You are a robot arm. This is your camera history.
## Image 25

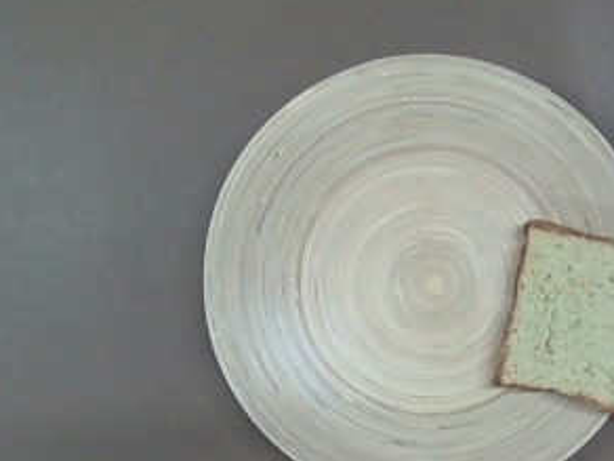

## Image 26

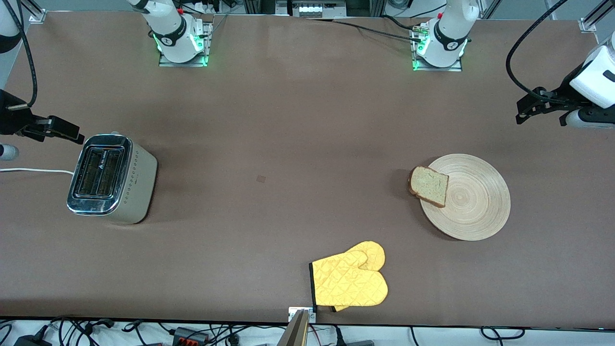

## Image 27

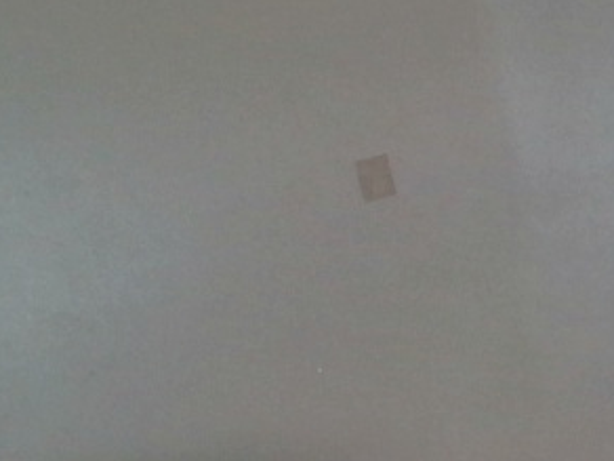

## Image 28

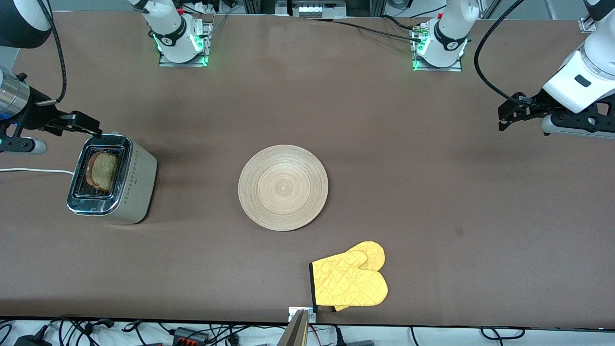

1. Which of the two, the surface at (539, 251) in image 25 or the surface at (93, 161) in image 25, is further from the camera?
The surface at (93, 161) in image 25, I'd say.
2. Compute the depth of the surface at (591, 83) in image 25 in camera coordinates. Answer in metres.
About 0.565 m.
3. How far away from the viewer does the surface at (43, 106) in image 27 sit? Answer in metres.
The depth is 0.647 m.
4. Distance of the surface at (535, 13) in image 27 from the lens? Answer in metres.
0.578 m or so.
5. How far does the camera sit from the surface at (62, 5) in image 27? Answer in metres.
I'd say 0.650 m.
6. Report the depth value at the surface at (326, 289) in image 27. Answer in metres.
Somewhere near 0.593 m.
